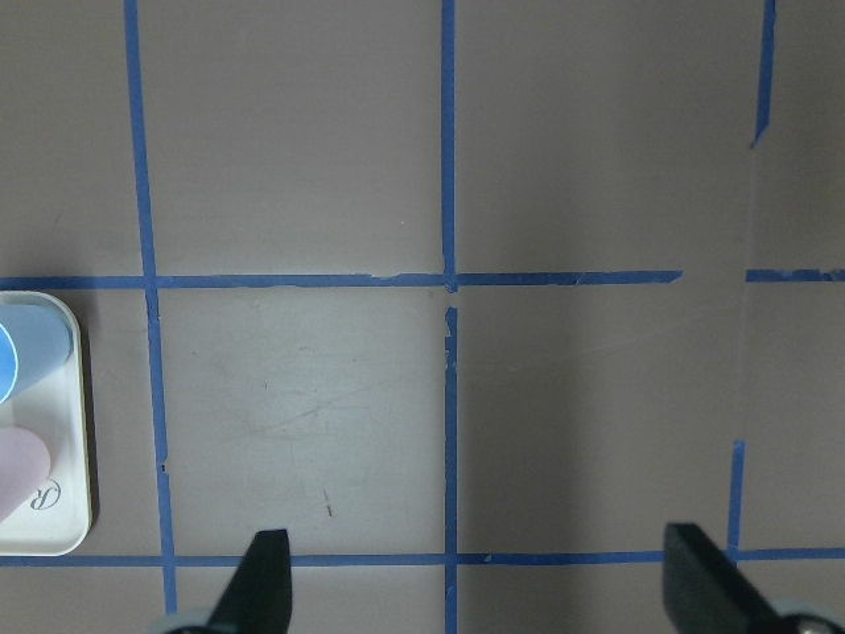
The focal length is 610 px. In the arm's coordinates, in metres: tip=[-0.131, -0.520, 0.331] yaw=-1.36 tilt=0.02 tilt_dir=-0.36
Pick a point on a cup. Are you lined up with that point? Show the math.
Cup: at (33, 330)
Going straight down, the gripper lands at: (440, 349)
Gap right in the image: about -0.299 m
Gap up in the image: about 0.029 m
Image right, in the arm's axes = (cos(yaw), sin(yaw)) = (cos(-1.36), sin(-1.36)) = (0.209, -0.978)
Image up, in the arm's axes = (-sin(yaw), cos(yaw)) = (0.978, 0.209)
Move = gap right * image right + gap up * image up = -0.299 * (0.209, -0.978) + 0.029 * (0.978, 0.209) = (-0.034, 0.298) m
Target = tip + move = (-0.131, -0.520) + (-0.034, 0.298) = (-0.165, -0.222) m
Length of the move = sqrt((-0.034)^2 + 0.298^2) = 0.300 m
Lined up (within 0.02 m)? 0.300 >= 0.02, so no
